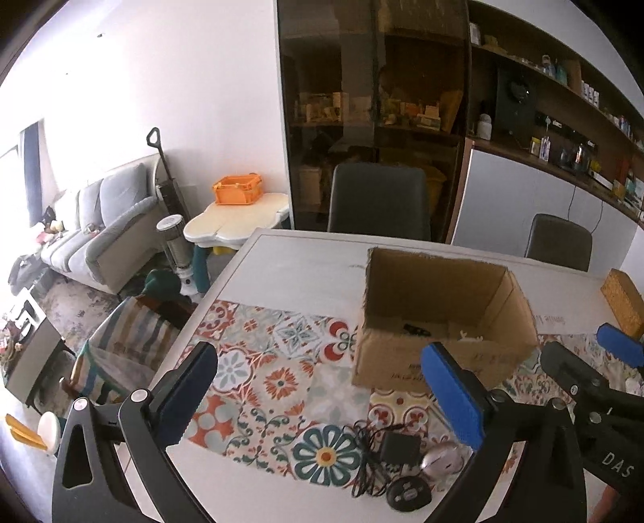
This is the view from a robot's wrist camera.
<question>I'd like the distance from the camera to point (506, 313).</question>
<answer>295 mm</answer>
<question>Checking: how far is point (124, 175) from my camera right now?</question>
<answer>1490 mm</answer>
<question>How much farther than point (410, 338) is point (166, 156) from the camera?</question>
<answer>1335 mm</answer>
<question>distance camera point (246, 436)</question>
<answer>284 mm</answer>
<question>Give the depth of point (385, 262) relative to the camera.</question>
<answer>359 mm</answer>
